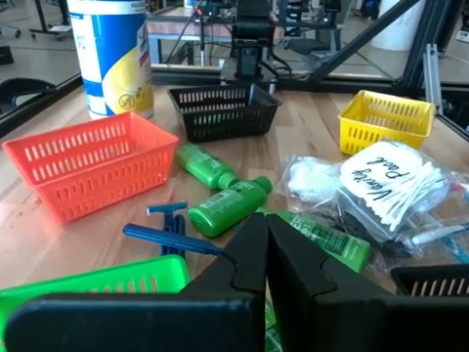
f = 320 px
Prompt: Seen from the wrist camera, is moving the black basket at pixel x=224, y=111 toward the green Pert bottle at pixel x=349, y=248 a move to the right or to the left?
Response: Right

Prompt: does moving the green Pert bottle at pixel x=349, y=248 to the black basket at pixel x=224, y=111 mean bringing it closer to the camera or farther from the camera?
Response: Farther

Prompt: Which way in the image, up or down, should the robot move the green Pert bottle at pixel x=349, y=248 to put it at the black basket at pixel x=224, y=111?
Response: Up

